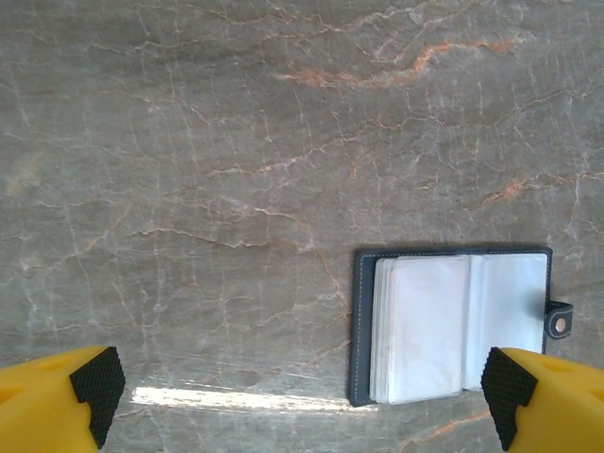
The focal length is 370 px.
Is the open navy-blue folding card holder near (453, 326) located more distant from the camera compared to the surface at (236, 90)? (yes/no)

Yes

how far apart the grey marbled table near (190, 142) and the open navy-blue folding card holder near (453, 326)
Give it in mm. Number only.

205

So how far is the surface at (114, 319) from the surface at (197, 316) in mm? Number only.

45

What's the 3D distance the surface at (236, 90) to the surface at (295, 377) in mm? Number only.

179

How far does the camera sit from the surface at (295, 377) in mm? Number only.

236

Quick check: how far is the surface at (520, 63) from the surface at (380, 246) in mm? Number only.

165

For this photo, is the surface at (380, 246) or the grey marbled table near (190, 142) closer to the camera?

grey marbled table near (190, 142)

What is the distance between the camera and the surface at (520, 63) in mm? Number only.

259

